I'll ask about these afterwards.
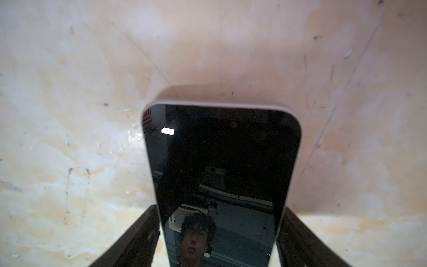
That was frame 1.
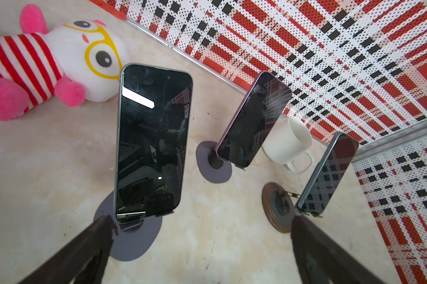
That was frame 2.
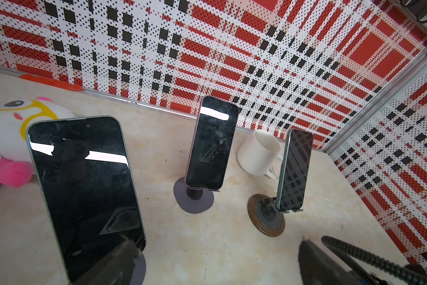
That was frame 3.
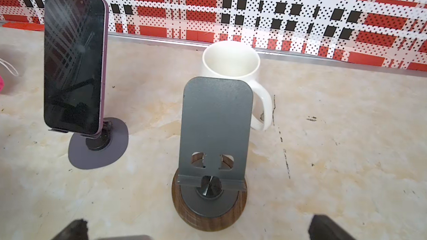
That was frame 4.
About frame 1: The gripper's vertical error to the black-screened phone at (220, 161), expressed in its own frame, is 4 centimetres up.
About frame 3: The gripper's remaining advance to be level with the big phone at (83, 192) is 7 centimetres.
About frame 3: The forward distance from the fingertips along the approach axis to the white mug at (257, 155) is 31 centimetres.
